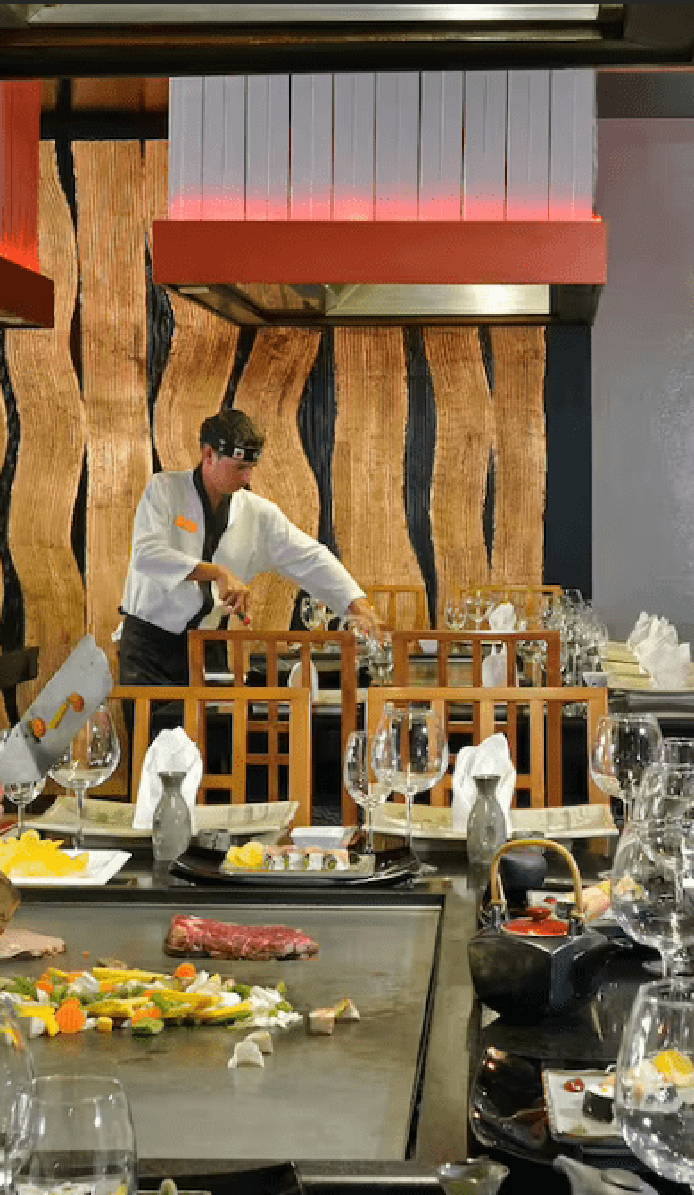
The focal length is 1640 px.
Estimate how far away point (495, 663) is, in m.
4.816
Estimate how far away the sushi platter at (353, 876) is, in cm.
234.8
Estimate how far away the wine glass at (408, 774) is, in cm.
243.4
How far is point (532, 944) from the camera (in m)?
1.677
